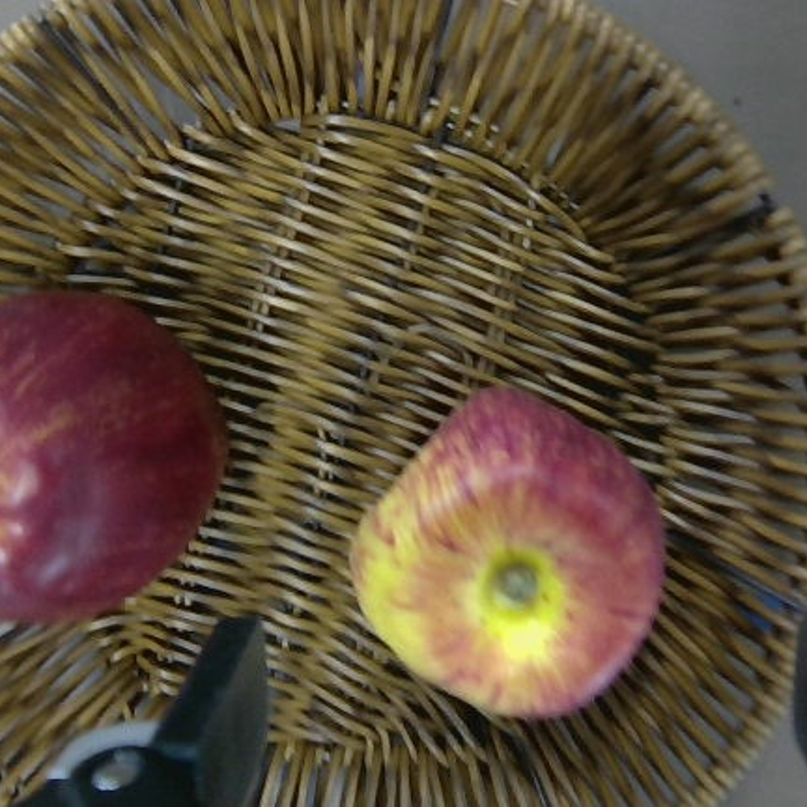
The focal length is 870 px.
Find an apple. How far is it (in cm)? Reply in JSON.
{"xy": [507, 559], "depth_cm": 18.9}
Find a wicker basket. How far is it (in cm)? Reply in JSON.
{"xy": [387, 170], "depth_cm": 25.1}
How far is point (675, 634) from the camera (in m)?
0.243
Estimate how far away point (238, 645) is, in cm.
13.0
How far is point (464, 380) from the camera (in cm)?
25.5
